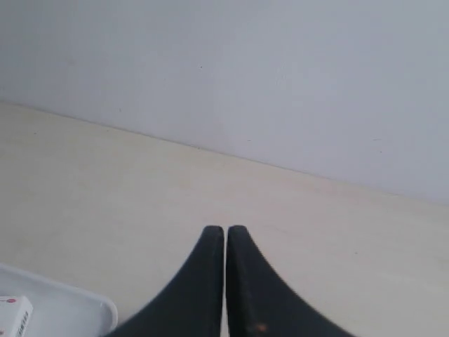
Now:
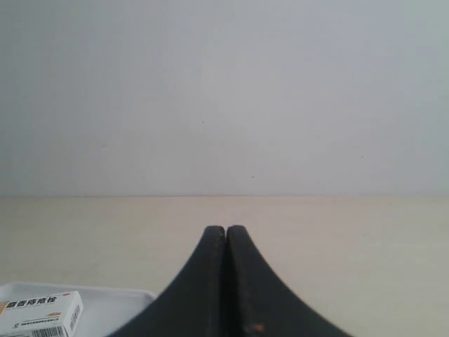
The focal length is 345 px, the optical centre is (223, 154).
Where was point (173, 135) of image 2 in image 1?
[159, 77]
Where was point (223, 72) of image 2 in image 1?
[236, 16]
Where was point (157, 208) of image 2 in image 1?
[132, 156]
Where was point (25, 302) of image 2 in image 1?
out of view
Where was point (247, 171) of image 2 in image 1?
[241, 136]
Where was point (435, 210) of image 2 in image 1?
[435, 230]
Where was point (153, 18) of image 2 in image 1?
out of view
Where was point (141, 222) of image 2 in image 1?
[111, 176]
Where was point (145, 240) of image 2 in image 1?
[113, 209]
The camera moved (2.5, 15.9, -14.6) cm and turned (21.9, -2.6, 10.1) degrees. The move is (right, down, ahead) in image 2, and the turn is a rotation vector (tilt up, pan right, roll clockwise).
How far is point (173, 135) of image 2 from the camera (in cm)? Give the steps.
In image 1: (159, 77)
Lens distortion: small
With the camera's turn undone = (159, 77) rotated by (-21.9, 2.6, -10.1) degrees = (175, 221)
Disparity in y = 221 - 135 = 86 px
Pixels from centre = 221 - 154 = 67 px
Depth = (focal length * move down - pixels from centre * move ahead) / disparity = (345 * 15.9 - 67 * (-14.6)) / 86 = (5485.5 - (-978.2)) / 86 = 6463.7 / 86 = 75.2 cm
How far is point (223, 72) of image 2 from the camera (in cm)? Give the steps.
In image 1: (236, 16)
Lens distortion: small
With the camera's turn undone = (236, 16) rotated by (-21.9, 2.6, -10.1) degrees = (239, 152)
Disparity in y = 152 - 72 = 80 px
Pixels from centre = 152 - 154 = -2 px
Depth = (focal length * move down - pixels from centre * move ahead) / disparity = (345 * 15.9 - (-2) * (-14.6)) / 80 = (5485.5 - 29.2) / 80 = 5456.3 / 80 = 68.2 cm
